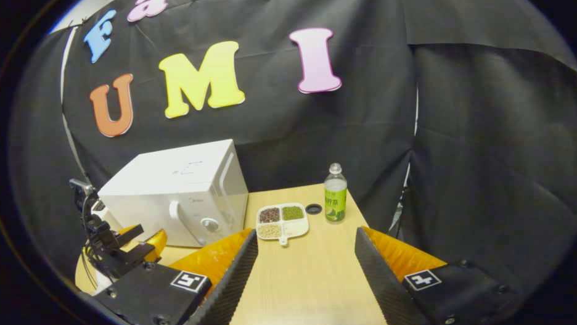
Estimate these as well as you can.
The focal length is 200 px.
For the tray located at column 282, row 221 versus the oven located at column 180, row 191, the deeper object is the tray.
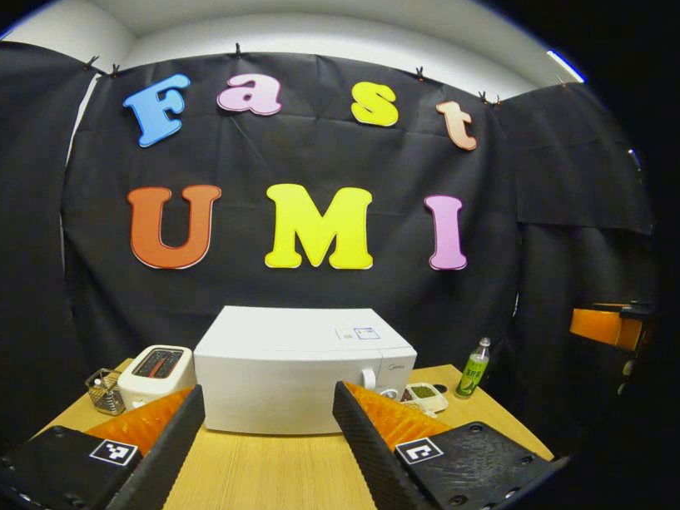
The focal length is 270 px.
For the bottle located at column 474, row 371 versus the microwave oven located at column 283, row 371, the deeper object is the bottle.
